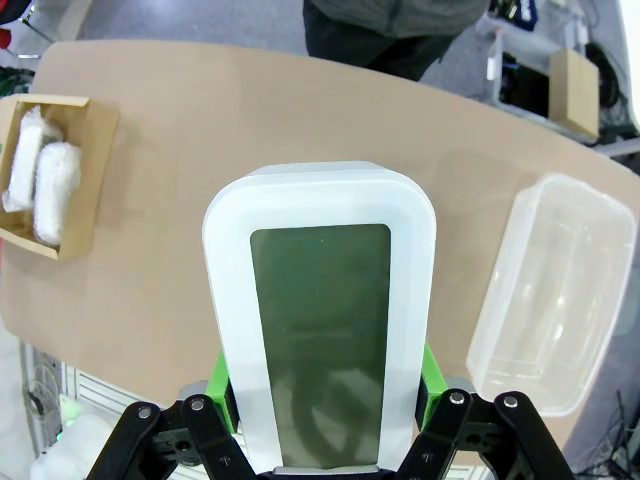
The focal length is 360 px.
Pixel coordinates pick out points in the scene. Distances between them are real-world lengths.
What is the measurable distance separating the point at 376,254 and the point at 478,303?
19.06 inches

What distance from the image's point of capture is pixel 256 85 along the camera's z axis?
497 millimetres

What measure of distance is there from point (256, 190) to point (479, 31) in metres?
1.70

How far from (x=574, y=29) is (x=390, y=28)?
145.2 cm

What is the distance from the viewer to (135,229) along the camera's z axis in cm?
52.1

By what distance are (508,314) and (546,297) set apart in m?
0.08

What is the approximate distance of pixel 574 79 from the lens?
1.10 metres

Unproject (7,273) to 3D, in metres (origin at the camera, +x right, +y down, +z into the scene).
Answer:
(-0.634, 0.054, 0.536)

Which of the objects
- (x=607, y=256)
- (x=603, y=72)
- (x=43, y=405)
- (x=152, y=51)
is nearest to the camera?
(x=607, y=256)

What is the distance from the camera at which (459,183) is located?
50.2cm

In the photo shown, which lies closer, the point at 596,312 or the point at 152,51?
the point at 596,312

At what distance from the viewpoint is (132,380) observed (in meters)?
0.55

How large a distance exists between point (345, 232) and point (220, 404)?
66mm

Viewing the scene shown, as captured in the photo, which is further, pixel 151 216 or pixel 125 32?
pixel 125 32

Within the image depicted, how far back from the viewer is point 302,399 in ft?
0.37

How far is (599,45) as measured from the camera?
1.31m

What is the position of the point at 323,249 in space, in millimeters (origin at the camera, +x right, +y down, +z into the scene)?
(1, 1, 97)

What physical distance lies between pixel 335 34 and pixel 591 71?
1259 mm

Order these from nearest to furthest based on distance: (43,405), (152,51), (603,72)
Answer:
(152,51), (603,72), (43,405)

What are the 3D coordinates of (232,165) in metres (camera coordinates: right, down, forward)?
(-0.128, -0.118, 0.508)

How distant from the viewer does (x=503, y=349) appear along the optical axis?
519mm

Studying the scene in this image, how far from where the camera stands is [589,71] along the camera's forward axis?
1.10m

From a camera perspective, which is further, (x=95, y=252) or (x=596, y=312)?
(x=95, y=252)
